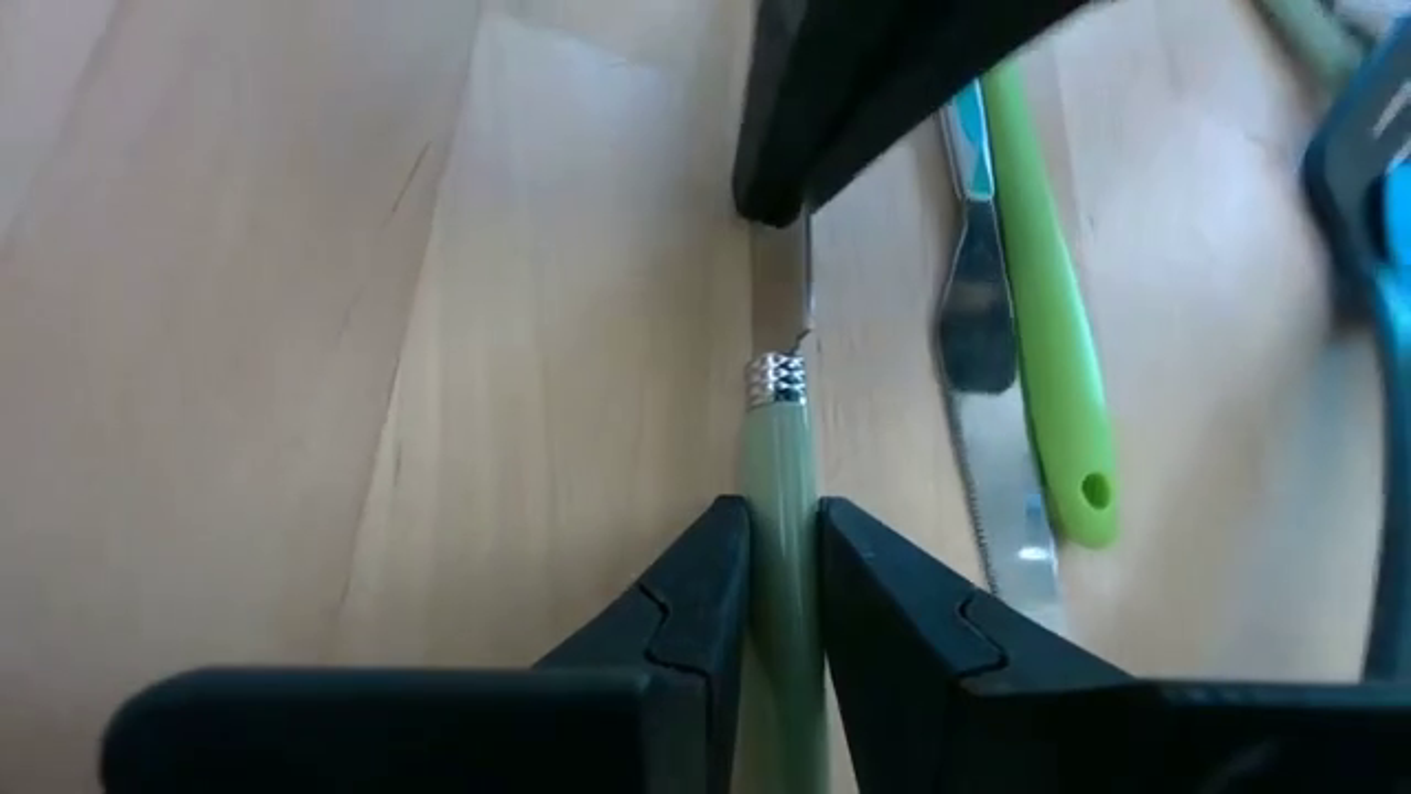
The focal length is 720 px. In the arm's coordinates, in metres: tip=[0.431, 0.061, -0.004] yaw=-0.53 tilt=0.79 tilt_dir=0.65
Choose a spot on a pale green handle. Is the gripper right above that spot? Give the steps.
Pale green handle: pixel (777, 477)
Where the gripper would land: (778, 528)
Gap right in the image: about -0.005 m
Gap up in the image: about 0.005 m
Image right, in the arm's axes = (cos(yaw), sin(yaw)) = (cos(-0.53), sin(-0.53)) = (0.863, -0.506)
Image up, in the arm's axes = (-sin(yaw), cos(yaw)) = (0.506, 0.863)
Move = gap right * image right + gap up * image up = -0.005 * (0.863, -0.506) + 0.005 * (0.506, 0.863) = (-0.002, 0.007) m
New position = tip + move = (0.431, 0.061) + (-0.002, 0.007) = (0.429, 0.068) m
Distance to move = sqrt((-0.002)^2 + 0.007^2) = 0.007 m
Lined up (within 0.02 m)? 0.007 < 0.02, so yes
